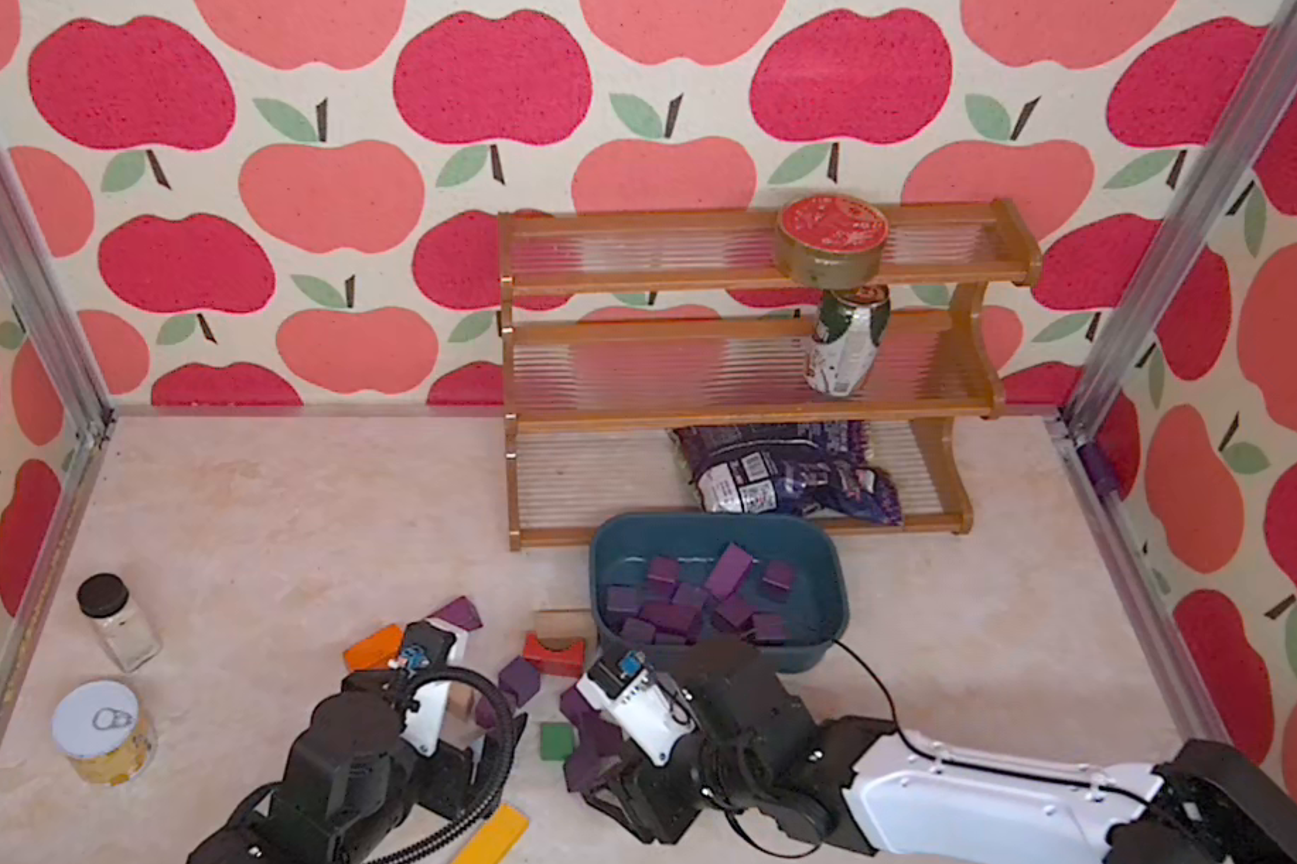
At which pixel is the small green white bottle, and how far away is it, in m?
(849, 328), 0.963 m
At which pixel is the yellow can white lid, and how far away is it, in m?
(99, 727), 0.910 m
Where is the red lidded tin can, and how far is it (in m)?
(838, 241), 0.904 m
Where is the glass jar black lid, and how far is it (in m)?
(106, 598), 0.946 m
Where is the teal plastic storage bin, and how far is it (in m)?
(753, 591), 1.064 m
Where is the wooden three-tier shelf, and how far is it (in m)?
(658, 365), 1.211 m
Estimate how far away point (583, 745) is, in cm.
94.6
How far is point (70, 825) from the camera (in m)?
0.916
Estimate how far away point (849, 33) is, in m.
0.945
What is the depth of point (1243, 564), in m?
0.988
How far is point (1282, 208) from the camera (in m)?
0.952
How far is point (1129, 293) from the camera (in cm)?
112.7
